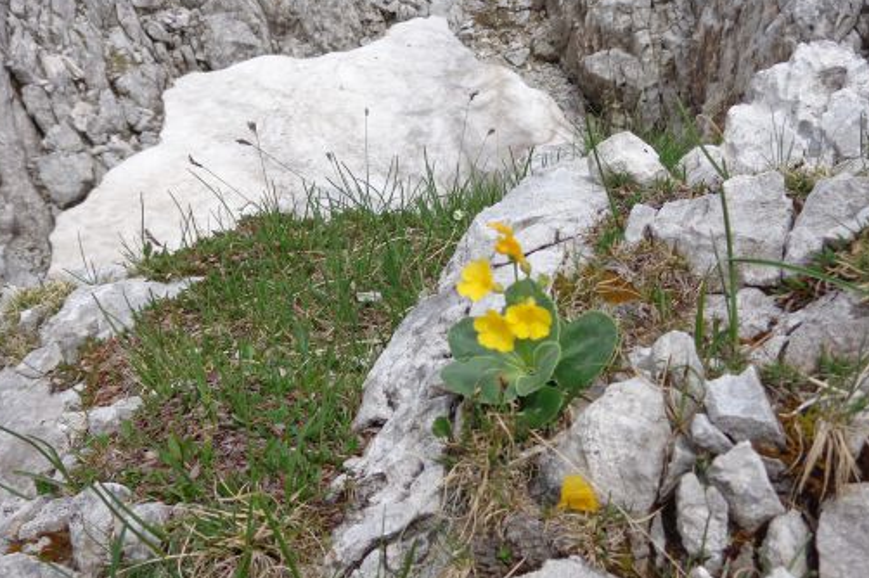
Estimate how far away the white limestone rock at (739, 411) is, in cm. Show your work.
Edge pixels: (744, 369), (780, 447)
Real size ≈ 3.9 cm
Size in pixels = sqrt((780 - 744)^2 + (447 - 369)^2) = 86 px
Focal length ≈ 770 px
Depth = focal length * real size / size in pixels = 770 * 3.9 / 86 = 34.9 cm
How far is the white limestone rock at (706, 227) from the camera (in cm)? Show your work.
Edge pixels: (649, 229), (790, 229)
Real size ≈ 8.7 cm
Size in pixels = 790 - 649 = 141 px
Depth = focal length * real size / size in pixels = 770 * 8.7 / 141 = 47.5 cm
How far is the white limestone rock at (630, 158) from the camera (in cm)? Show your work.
Edge pixels: (593, 150), (668, 172)
Real size ≈ 6.2 cm
Size in pixels = sqrt((668 - 593)^2 + (172 - 150)^2) = 78 px
Depth = focal length * real size / size in pixels = 770 * 6.2 / 78 = 61.2 cm
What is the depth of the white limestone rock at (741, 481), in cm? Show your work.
Edge pixels: (725, 451), (767, 522)
Real size ≈ 3.5 cm
Size in pixels = sqrt((767 - 725)^2 + (522 - 451)^2) = 82 px
Depth = focal length * real size / size in pixels = 770 * 3.5 / 82 = 32.9 cm
